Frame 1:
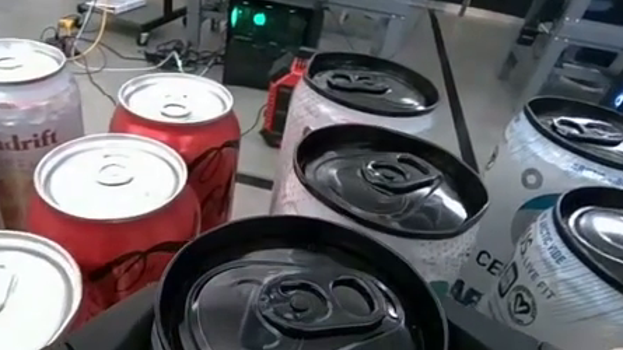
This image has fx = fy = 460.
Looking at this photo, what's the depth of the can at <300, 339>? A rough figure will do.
0.09 meters or so.
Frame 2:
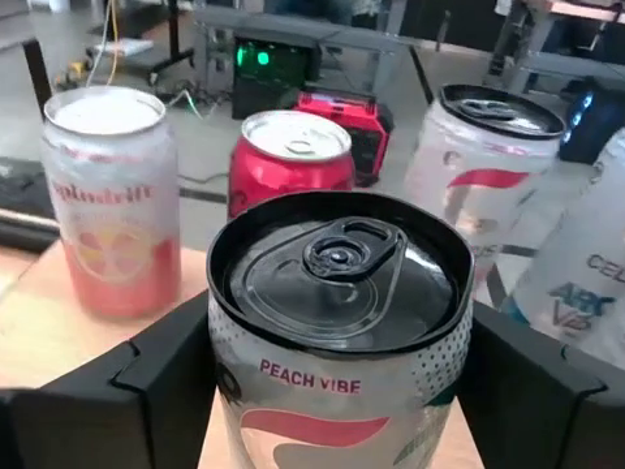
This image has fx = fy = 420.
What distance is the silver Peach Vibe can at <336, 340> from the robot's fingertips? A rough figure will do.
0.04 meters in a straight line.
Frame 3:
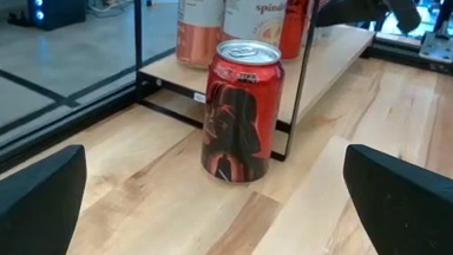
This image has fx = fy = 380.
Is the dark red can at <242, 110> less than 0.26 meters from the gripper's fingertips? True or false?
true
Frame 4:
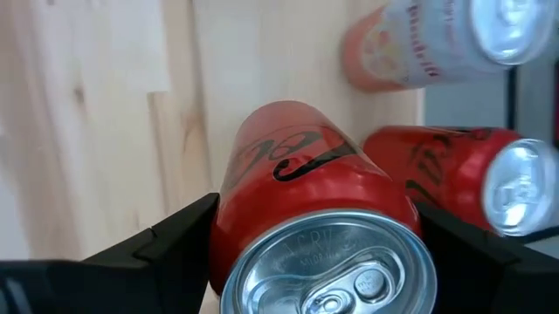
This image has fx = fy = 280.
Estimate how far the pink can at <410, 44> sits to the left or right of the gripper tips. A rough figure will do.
Roughly 0.06 meters right.
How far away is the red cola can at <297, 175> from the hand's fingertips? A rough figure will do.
I'd put it at 0.04 meters.
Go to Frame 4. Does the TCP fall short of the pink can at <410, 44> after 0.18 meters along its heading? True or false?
false
